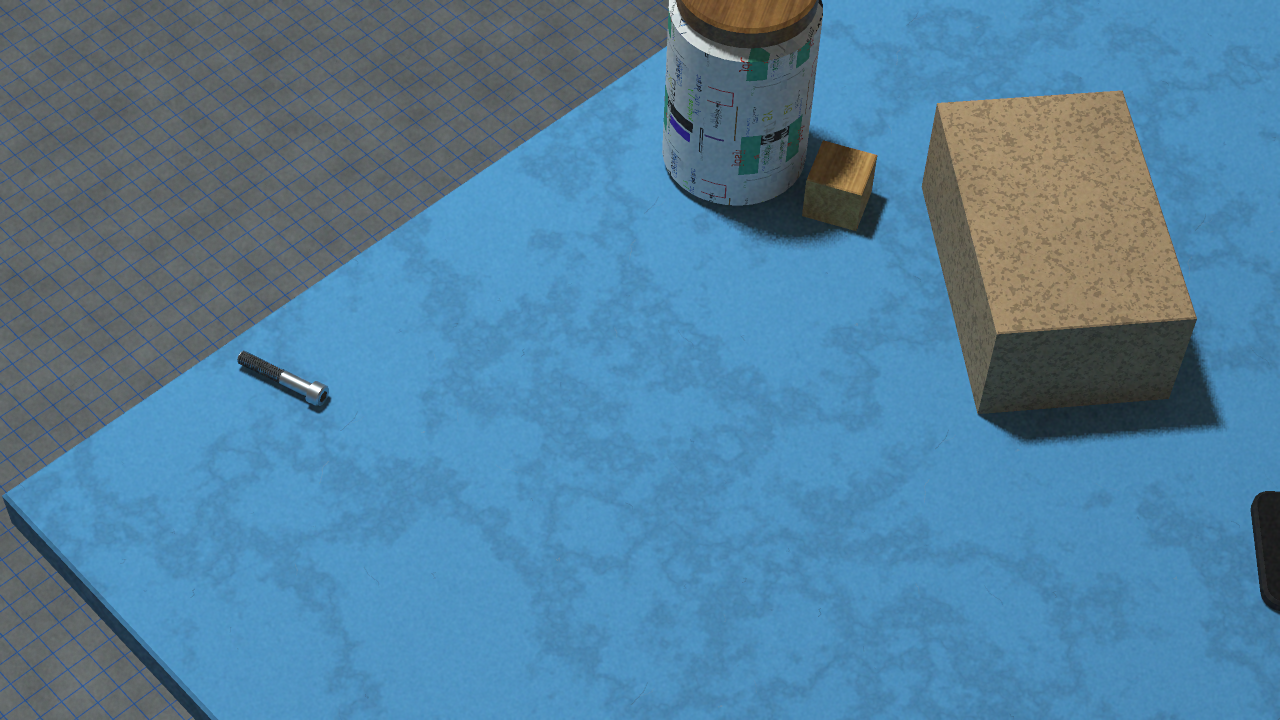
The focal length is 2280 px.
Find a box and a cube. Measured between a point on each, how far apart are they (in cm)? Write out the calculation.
Box: pixel (1055, 252), depth ≈ 120.4 cm
Cube: pixel (839, 185), depth ≈ 128.2 cm
Difference in the image plane ≈ 11.5 cm
Depth difference = 128.2 - 120.4 = 7.8 cm
Total distance = √(difference in the image plane² + depth difference²) = √(11.5² + 7.8²) = 13.9 cm
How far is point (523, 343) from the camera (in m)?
1.251
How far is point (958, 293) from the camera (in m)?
1.251
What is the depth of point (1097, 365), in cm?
120.4
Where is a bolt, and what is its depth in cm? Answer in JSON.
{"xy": [286, 378], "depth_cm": 122.1}
